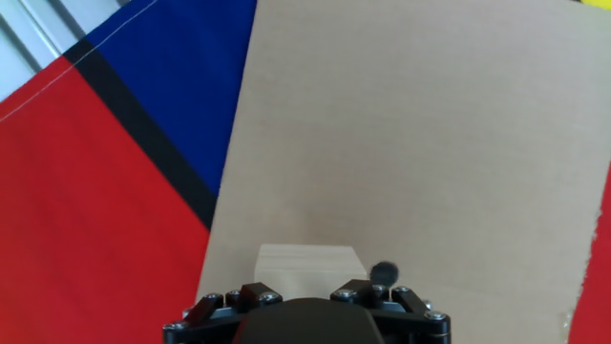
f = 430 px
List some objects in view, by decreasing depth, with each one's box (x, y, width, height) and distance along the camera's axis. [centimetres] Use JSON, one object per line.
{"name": "black round knob", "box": [369, 261, 30, 27], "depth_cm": 32.7}
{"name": "cardboard sheet", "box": [200, 0, 411, 344], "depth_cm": 32.6}

